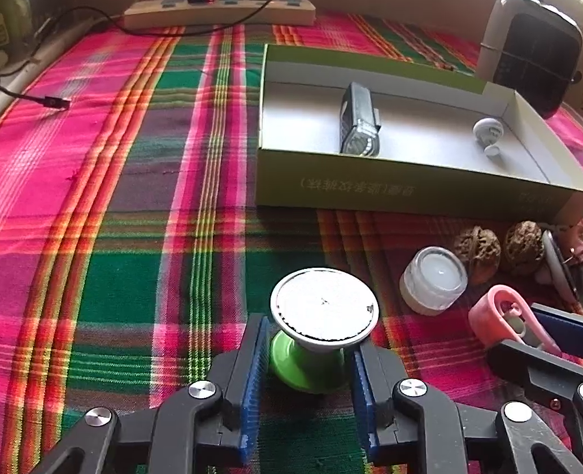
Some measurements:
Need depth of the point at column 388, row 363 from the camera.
0.092 m
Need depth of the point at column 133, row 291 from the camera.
0.139 m
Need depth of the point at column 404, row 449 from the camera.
0.065 m
